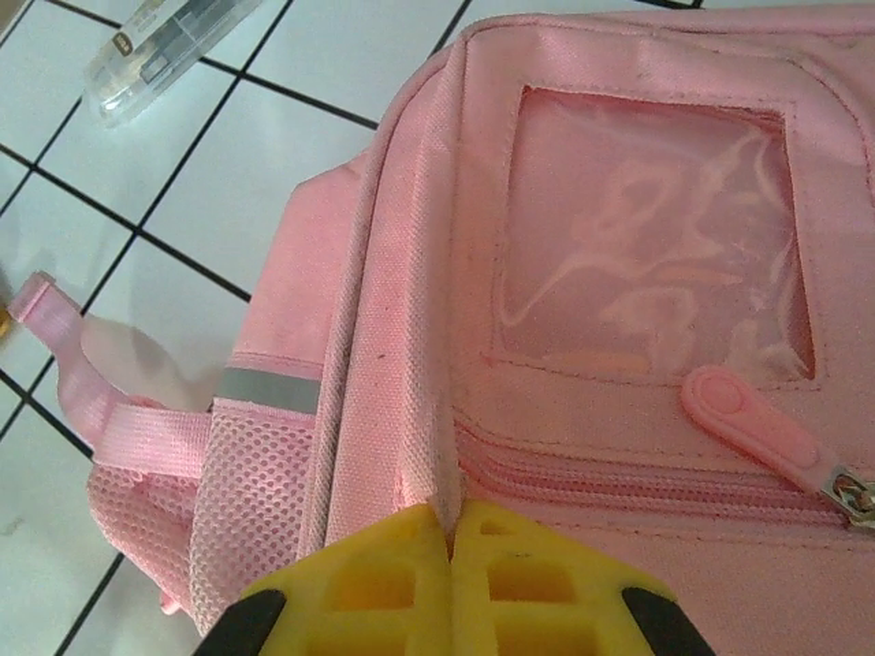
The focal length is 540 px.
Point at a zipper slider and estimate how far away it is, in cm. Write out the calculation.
Location: (718, 399)
Opposite edges: (770, 468), (800, 427)
Apparent size = √((800 - 770)² + (468 - 427)²) = 51 px
Physical size ≈ 1.3 cm
Distance from the camera = focal length · physical size / apparent size = 540 · 1.3 / 51 = 13.8 cm
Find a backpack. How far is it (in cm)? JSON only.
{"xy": [596, 208], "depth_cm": 16.6}
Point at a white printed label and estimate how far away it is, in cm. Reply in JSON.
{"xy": [146, 26], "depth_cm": 29.1}
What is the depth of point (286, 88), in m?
0.277
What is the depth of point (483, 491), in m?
0.132
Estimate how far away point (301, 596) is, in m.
0.062
